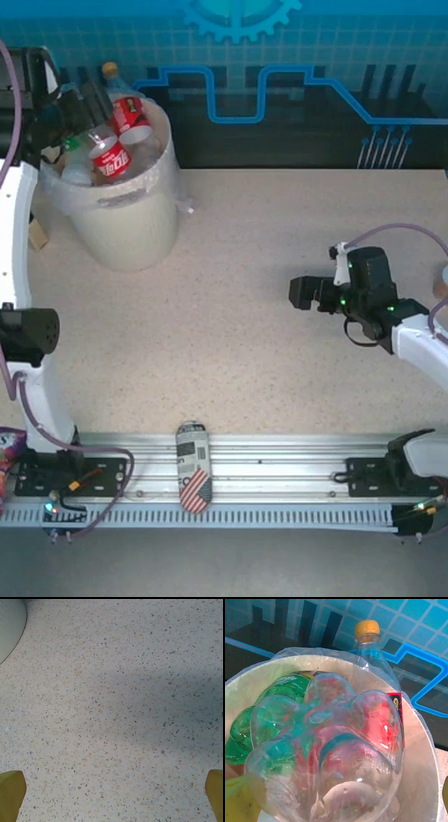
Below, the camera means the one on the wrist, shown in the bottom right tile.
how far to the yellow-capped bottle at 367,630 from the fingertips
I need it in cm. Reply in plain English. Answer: Right now, the yellow-capped bottle at 367,630 is 19.3 cm from the gripper tips.
